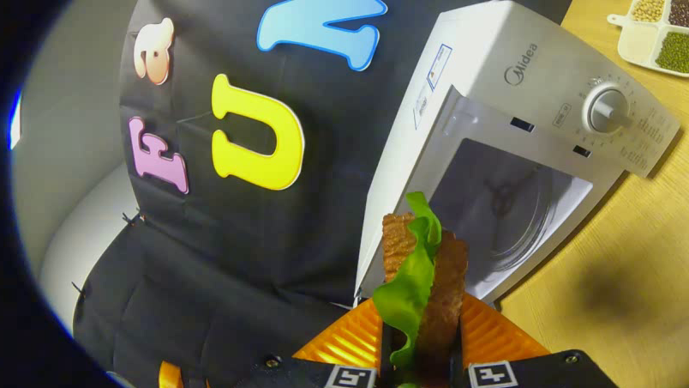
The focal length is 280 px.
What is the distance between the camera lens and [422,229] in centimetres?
11.5

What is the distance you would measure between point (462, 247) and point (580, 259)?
0.282 meters

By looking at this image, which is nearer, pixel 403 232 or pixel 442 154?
pixel 403 232

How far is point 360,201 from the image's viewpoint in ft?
2.330

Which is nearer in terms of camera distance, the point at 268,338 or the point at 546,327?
the point at 546,327

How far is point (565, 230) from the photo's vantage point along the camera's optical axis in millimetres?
262

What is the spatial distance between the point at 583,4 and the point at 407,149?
0.490 metres

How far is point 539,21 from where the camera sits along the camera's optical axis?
0.104m

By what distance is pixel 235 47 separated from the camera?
20.94 inches

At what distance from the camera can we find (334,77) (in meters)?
0.540

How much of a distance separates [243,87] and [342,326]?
0.634m

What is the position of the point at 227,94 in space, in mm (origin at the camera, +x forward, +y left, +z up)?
(586, 300, 257)

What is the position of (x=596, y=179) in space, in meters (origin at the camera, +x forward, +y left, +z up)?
(0.198, -0.262, 0.013)

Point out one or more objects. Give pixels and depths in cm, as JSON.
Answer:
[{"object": "microwave", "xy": [518, 146], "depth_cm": 18.6}, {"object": "sandwich", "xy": [423, 275], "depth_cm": 10.4}]

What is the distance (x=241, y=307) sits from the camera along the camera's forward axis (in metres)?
0.934

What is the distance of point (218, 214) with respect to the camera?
2.747 feet

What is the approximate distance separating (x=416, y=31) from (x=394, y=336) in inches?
22.31

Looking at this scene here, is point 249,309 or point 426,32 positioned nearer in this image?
point 426,32
